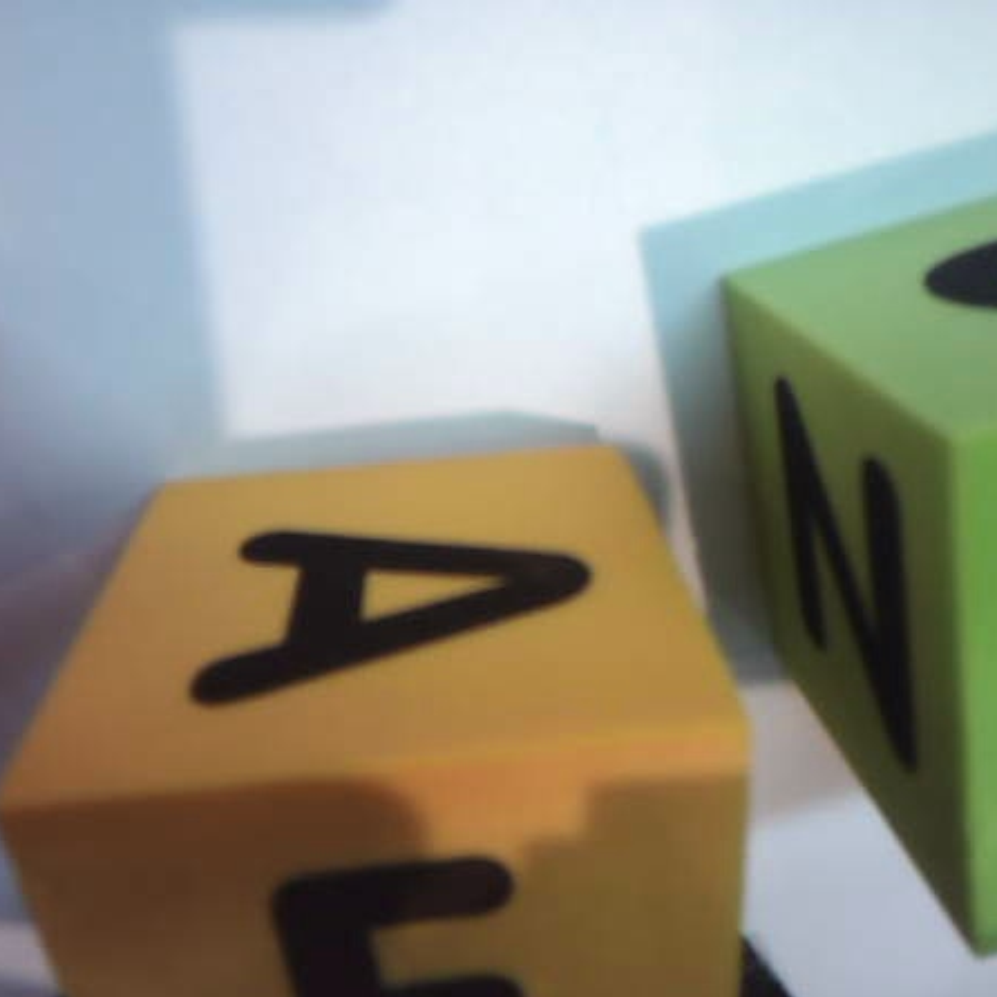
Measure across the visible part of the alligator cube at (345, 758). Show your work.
Physical span: about 5.0 cm
Edge pixels: (14, 758), (747, 758)
Span in pixels = 747 - 14 = 733 px
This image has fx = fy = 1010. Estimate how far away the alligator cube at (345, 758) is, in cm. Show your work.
Depth = focal length * physical span / span in pixels = 1010 * 5.0 / 733 = 6.9 cm
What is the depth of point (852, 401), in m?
0.080
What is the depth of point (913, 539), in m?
0.075
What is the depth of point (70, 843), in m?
0.068
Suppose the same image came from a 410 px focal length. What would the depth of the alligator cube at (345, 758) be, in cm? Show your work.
Depth = focal length * physical span / span in pixels = 410 * 5.0 / 733 = 2.8 cm
